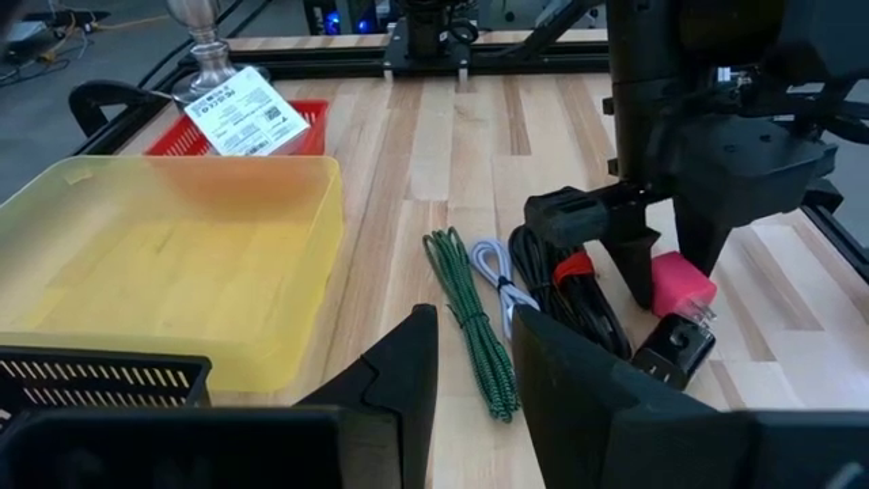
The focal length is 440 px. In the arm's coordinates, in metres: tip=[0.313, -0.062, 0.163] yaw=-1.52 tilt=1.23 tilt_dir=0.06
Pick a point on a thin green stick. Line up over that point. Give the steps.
Thin green stick: pixel (467, 319)
Going straight down, the gripper lands: below the picture
Error right in the picture ≈ 0.008 m
Error up in the picture ≈ 0.131 m
Picture right, in the arm's axes = (cos(yaw), sin(yaw)) = (cos(-1.52), sin(-1.52)) = (0.051, -0.999)
Picture up, in the arm's axes = (-sin(yaw), cos(yaw)) = (0.999, 0.051)
Move = error right · picture right + error up · picture up = 0.008 · (0.051, -0.999) + 0.131 · (0.999, 0.051) = (0.131, -0.001) m
Goal = tip + move = (0.313, -0.062) + (0.131, -0.001) = (0.444, -0.063) m
Length of the move = √(0.131² + (-0.001)²) = 0.131 m
Lined up to begin with (within 0.02 m)? 0.131 ≥ 0.02, so no
